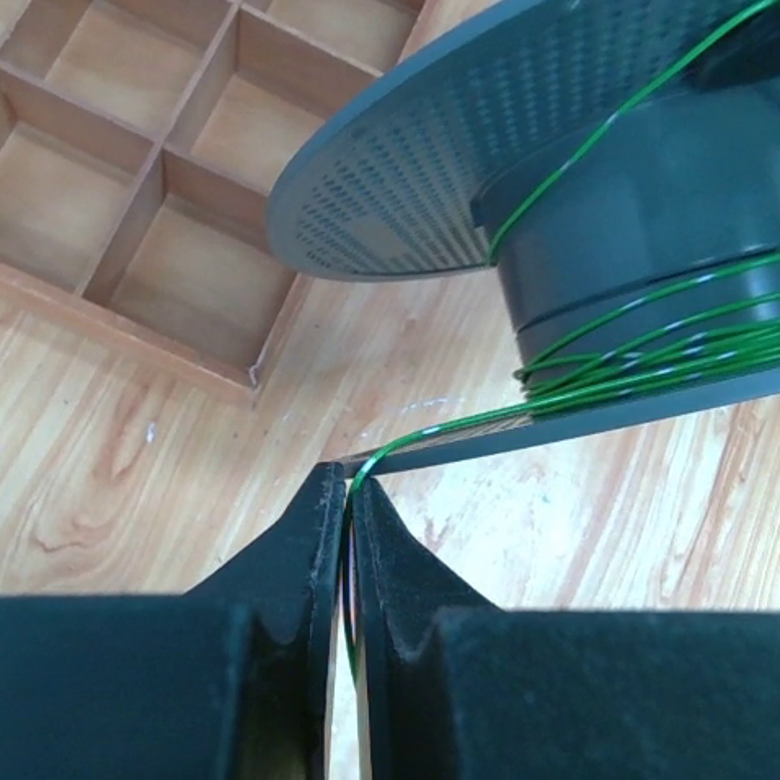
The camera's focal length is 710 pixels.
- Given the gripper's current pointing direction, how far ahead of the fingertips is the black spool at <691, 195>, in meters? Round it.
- 0.05 meters
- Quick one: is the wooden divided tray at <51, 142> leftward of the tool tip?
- yes
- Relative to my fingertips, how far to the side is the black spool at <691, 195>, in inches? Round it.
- right: 3 inches
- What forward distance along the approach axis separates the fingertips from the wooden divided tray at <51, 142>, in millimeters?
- 245 millimeters
